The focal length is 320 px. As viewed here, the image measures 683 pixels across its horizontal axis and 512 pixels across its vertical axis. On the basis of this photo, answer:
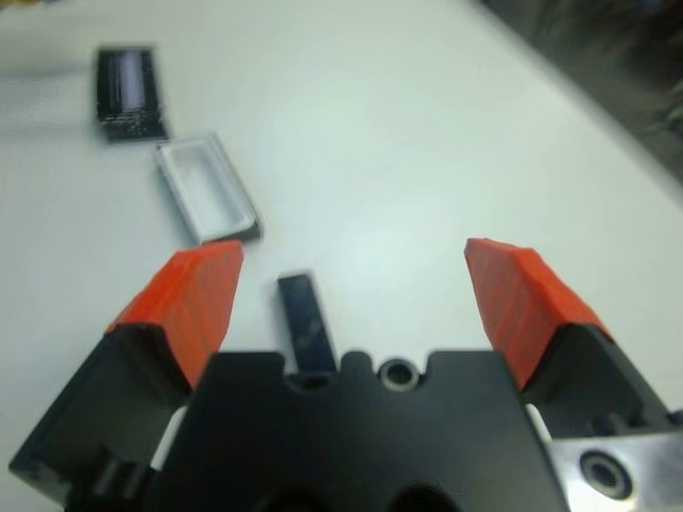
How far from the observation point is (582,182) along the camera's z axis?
381 millimetres

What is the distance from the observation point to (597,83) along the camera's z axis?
204.7 centimetres

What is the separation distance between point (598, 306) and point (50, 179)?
48.9 cm

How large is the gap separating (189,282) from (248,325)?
0.512 ft

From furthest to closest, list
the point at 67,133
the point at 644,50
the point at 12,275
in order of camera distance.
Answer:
the point at 644,50 > the point at 67,133 > the point at 12,275

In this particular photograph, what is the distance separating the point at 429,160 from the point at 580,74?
2554 millimetres

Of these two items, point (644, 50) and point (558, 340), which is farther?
point (644, 50)

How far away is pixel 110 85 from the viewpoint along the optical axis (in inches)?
10.42

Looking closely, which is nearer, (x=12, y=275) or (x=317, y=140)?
(x=12, y=275)

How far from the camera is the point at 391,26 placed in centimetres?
45.1

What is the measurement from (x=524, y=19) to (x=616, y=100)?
79.5 centimetres

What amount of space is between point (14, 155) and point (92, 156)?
0.194 ft

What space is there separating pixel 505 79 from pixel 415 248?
0.340 m

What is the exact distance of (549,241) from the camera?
32.7cm

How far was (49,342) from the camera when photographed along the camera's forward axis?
0.201 m

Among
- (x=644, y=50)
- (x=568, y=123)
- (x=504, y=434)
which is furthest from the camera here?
(x=644, y=50)

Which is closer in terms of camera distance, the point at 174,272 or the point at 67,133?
the point at 174,272

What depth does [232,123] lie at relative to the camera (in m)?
0.310

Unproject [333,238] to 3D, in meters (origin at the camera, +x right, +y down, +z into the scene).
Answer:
(-0.016, -0.033, 0.276)

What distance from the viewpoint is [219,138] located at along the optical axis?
0.299m

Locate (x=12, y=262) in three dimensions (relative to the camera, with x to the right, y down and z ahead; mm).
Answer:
(-237, -9, 215)

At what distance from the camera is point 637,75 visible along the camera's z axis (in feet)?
7.117

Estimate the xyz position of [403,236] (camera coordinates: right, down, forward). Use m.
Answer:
(0.048, -0.037, 0.293)
